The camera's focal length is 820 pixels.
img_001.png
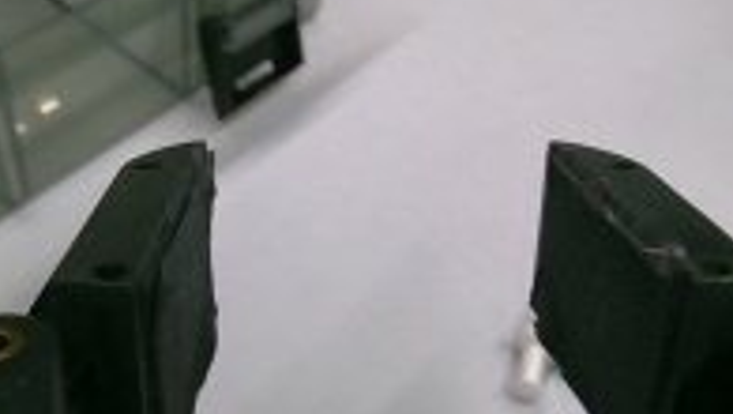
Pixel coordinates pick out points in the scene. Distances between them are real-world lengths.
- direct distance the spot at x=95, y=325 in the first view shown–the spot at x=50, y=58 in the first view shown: 88 millimetres
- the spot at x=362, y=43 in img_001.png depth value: 215 millimetres
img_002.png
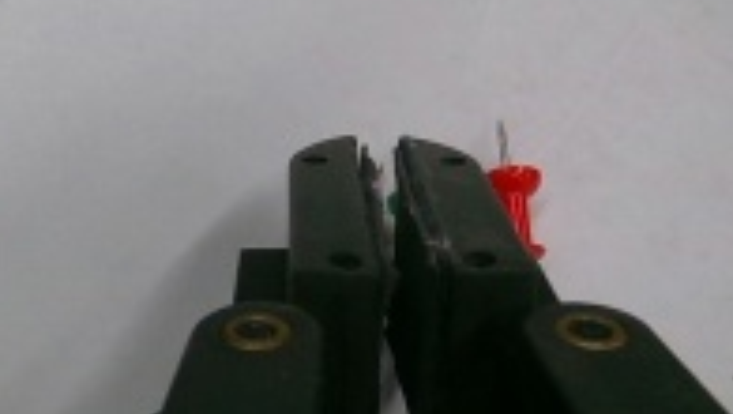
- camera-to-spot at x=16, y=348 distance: 97 millimetres
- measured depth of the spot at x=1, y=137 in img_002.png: 110 millimetres
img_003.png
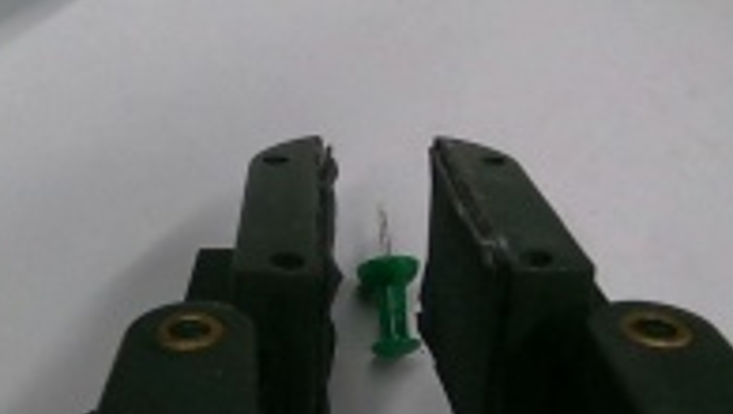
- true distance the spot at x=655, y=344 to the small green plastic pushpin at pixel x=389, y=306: 47 millimetres
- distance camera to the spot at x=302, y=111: 134 millimetres
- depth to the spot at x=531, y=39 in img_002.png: 143 millimetres
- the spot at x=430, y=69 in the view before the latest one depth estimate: 134 millimetres
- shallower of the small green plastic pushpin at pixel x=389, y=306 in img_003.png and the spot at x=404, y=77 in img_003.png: the small green plastic pushpin at pixel x=389, y=306 in img_003.png
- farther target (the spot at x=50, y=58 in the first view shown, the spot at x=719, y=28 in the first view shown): the spot at x=719, y=28 in the first view shown
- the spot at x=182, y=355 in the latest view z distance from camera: 66 millimetres
